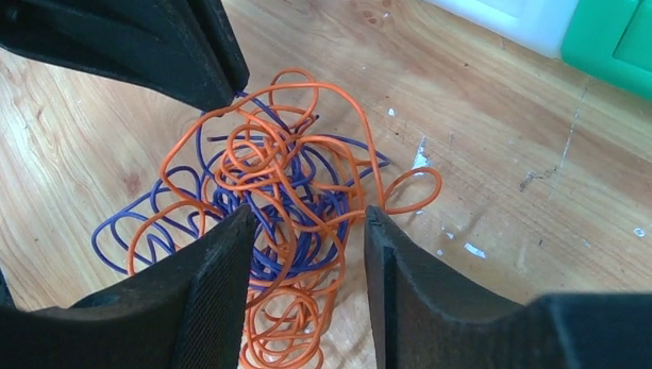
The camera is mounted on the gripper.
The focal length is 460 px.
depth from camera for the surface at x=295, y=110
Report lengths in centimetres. 22.7cm
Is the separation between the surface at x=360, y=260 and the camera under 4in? no
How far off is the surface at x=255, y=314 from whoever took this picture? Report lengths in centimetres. 20.7cm
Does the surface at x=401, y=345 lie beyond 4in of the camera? no
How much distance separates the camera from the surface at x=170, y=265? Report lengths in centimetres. 9.6cm
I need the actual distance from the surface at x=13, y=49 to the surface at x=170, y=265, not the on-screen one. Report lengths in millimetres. 102mm
